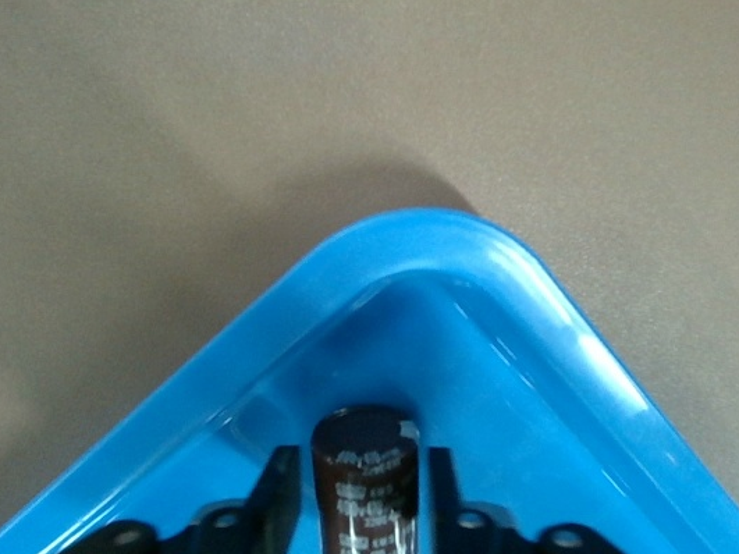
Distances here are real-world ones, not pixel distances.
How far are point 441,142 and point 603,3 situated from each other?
5.2 centimetres

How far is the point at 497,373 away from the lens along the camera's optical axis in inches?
6.19

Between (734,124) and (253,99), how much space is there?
127 millimetres

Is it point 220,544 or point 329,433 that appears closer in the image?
point 220,544

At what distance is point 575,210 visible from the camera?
147mm

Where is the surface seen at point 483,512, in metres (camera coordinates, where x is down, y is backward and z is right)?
(0.052, -0.117, 0.025)

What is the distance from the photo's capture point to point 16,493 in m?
0.172

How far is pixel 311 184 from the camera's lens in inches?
5.68

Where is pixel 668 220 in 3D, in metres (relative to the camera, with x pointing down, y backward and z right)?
(-0.016, -0.147, 0.084)

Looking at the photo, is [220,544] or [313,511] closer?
[220,544]

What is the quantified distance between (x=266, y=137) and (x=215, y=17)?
0.030 metres

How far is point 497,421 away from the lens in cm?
16.2

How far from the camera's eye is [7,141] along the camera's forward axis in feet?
0.462

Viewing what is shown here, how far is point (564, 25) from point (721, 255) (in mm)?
79

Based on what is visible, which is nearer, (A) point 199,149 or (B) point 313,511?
(A) point 199,149

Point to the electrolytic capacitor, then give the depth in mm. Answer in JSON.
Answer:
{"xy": [366, 504], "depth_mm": 137}

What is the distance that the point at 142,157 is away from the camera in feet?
0.467

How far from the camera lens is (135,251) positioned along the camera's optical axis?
0.490 feet
